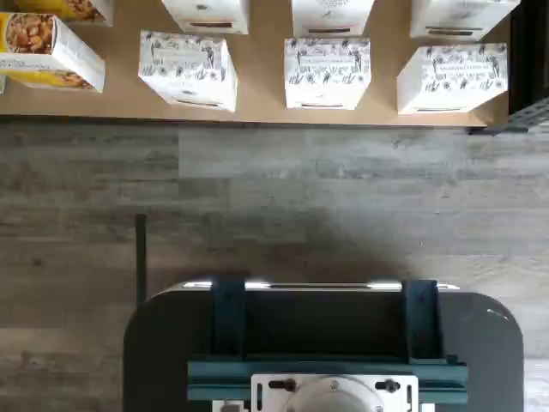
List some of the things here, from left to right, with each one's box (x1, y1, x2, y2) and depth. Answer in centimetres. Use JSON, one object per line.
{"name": "yellow cereal box", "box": [0, 13, 106, 93], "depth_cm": 72.3}
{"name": "white patterned box", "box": [139, 31, 238, 112], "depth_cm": 73.2}
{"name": "white patterned box", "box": [285, 39, 371, 110], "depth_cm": 73.2}
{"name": "white patterned box", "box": [397, 44, 508, 114], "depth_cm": 72.3}

